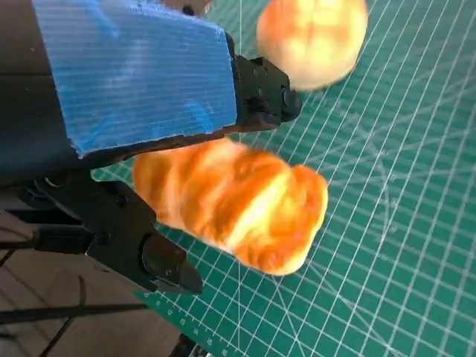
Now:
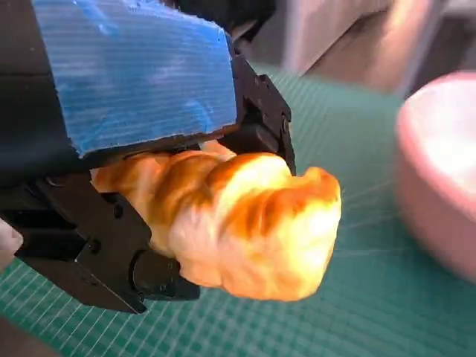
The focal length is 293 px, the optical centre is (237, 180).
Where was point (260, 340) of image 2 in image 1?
[348, 287]
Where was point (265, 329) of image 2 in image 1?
[355, 273]
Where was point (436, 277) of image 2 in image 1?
out of view
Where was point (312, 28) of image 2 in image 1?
out of view
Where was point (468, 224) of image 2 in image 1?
out of view
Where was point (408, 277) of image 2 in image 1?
out of view
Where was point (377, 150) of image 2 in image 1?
out of view
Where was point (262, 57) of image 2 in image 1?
out of view
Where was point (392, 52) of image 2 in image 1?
out of view
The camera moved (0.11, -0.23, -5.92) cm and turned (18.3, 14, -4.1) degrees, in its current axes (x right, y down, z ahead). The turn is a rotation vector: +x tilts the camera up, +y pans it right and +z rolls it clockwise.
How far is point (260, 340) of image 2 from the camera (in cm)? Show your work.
Match in image 1: (348, 287)
Lens distortion: small
Without the rotation = (348, 287) rotated by (-18.3, -14, 4.1) degrees = (272, 407)
Shift in y = 407 - 340 = 67 px
Pixels from centre = 407 - 180 = 227 px
Depth = (focal length * move down - pixels from centre * move ahead) / shift = (293 * (-0.23) - 227 * (-5.92)) / 67 = (-67.39 - (-1343.84)) / 67 = 1276.45 / 67 = 19.1 cm
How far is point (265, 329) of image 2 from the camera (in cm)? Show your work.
Match in image 1: (355, 273)
Lens distortion: small
Without the rotation = (355, 273) rotated by (-18.3, -14, 4.1) degrees = (279, 388)
Shift in y = 388 - 329 = 59 px
Pixels from centre = 388 - 180 = 208 px
Depth = (focal length * move down - pixels from centre * move ahead) / shift = (293 * (-0.23) - 208 * (-5.92)) / 59 = (-67.39 - (-1231.36)) / 59 = 1163.97 / 59 = 19.7 cm
